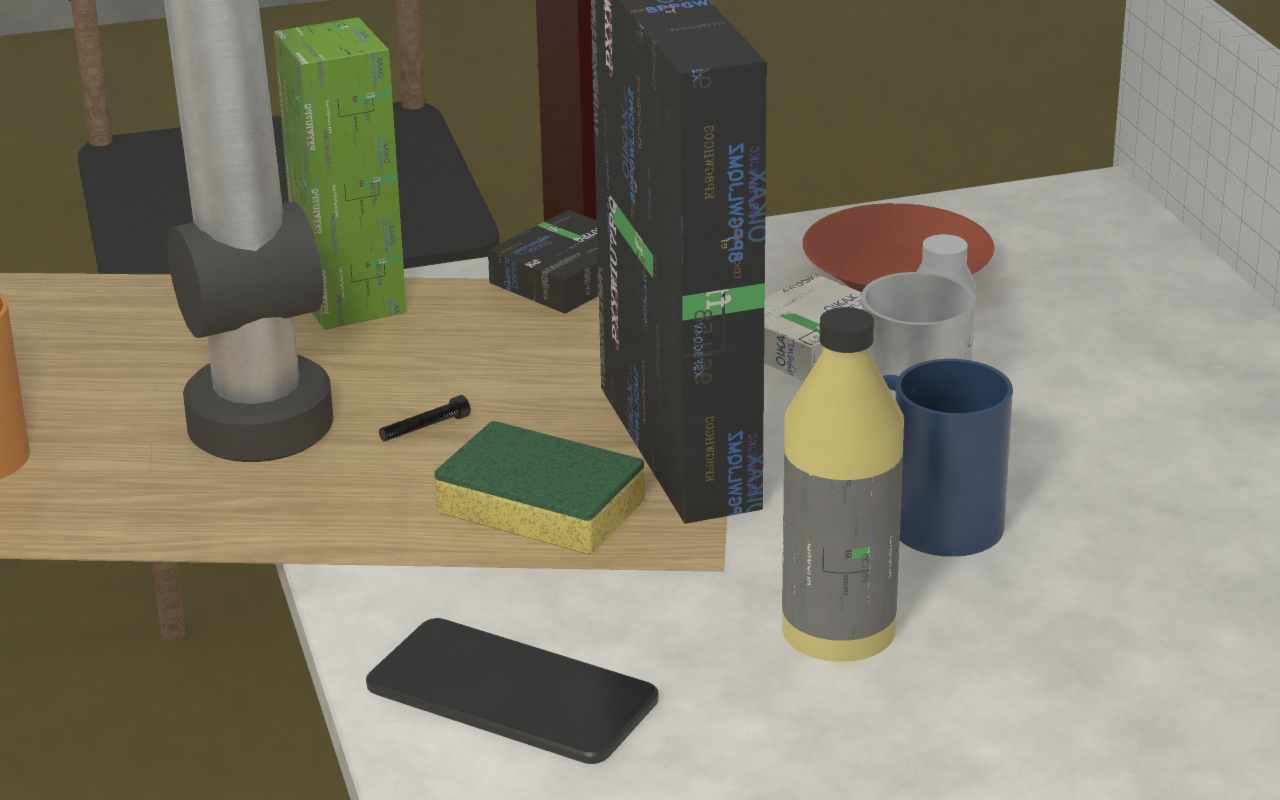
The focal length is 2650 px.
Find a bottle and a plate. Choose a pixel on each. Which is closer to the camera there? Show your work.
Bottle: pixel (842, 499), depth ≈ 149.1 cm
Plate: pixel (887, 240), depth ≈ 201.2 cm
Depths: 149.1 < 201.2
Answer: bottle
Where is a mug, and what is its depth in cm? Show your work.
Pixel: (953, 455)
Edges: (945, 359), (965, 555)
Apparent span = √((965 − 945)² + (555 − 359)²) = 197 px
Real span ≈ 12.3 cm
Distance = focal length × real span / apparent span = 2650 × 12.3 / 197 = 165.5 cm
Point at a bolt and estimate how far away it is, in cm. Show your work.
Pixel: (427, 418)
Edges: (379, 434), (469, 403)
Apparent span = √((469 − 379)² + (434 − 403)²) = 95 px
Real span ≈ 6.7 cm
Distance = focal length × real span / apparent span = 2650 × 6.7 / 95 = 186.9 cm
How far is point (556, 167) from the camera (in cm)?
358.1
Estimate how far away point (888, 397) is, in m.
1.489
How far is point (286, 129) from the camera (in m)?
1.887
